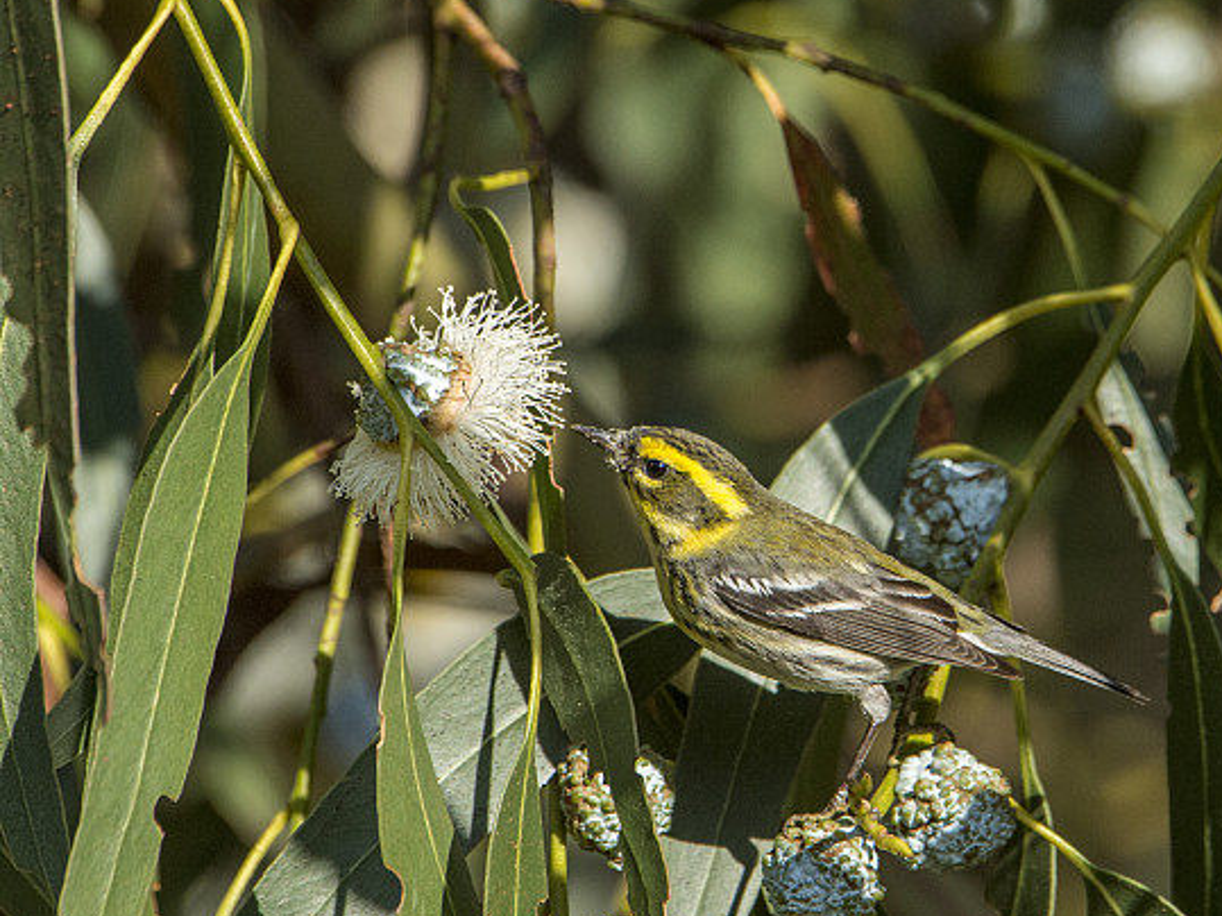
- What is the distance between the camera and the eucalyptus seed pod @ (948, 513) in millimetres? Use a full sentence.
- Measured from the camera, the eucalyptus seed pod @ (948, 513) is 545 mm away.
- Tell me the distance from the viewpoint to the yellow-faced warbler @ (803, 586). Measure in millimetres. Use a full sentence.
- The yellow-faced warbler @ (803, 586) is at a depth of 582 mm.
- How much length does the yellow-faced warbler @ (803, 586) have in millimetres? Use a full sentence.
- In real life, the yellow-faced warbler @ (803, 586) is about 133 mm long.
- Any idea how wide the eucalyptus seed pod @ (948, 513) is in millimetres? Use a full sentence.
- The width across the eucalyptus seed pod @ (948, 513) works out to 25 mm.
